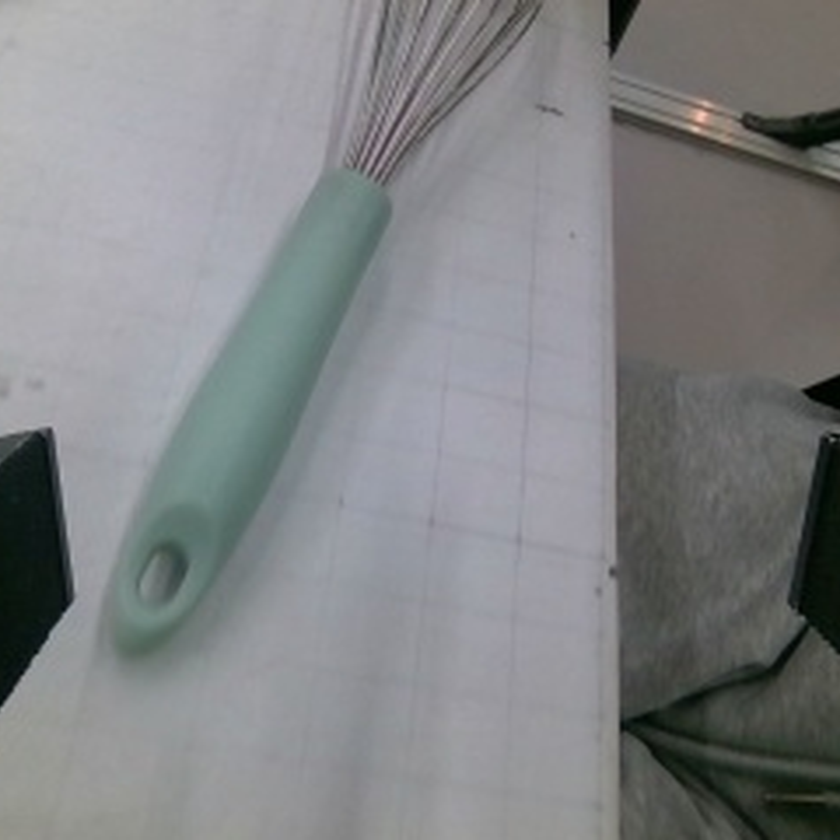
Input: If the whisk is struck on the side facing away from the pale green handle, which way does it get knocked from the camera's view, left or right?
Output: left
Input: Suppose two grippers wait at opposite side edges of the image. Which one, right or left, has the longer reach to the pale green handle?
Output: right
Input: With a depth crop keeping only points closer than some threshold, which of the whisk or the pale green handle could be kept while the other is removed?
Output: the pale green handle
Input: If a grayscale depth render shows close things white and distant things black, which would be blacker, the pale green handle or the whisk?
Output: the whisk
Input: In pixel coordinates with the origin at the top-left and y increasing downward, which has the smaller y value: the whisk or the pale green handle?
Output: the whisk
